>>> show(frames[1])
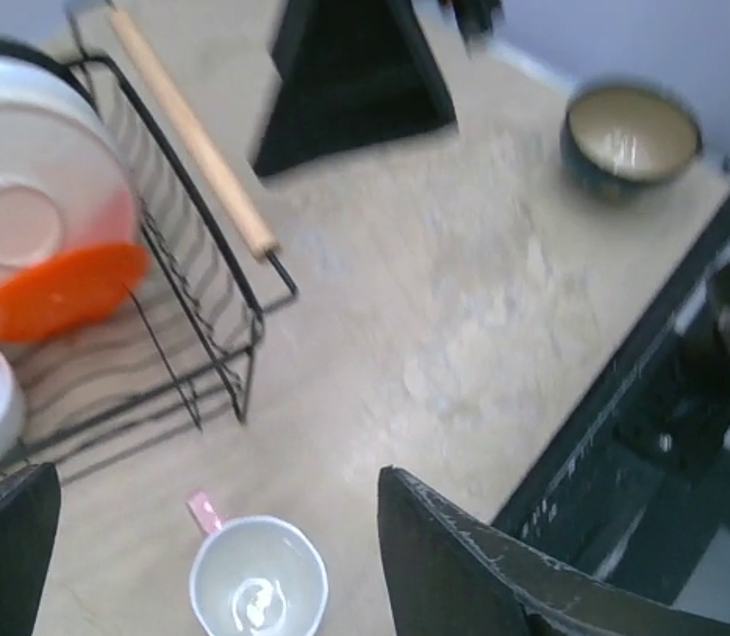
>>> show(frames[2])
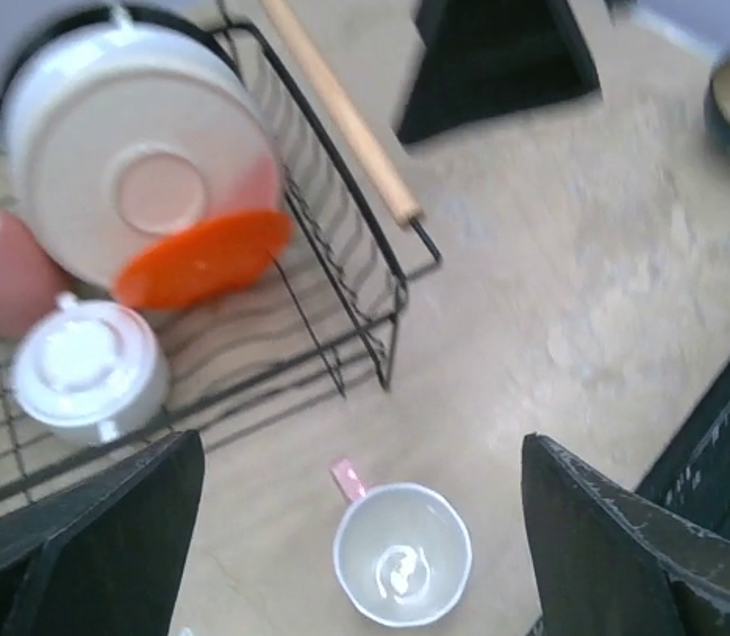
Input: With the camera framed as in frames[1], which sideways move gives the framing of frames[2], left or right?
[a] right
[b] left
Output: b
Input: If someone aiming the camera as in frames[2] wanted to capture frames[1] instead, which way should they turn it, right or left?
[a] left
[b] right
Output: b
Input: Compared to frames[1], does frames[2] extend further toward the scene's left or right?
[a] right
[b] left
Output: b
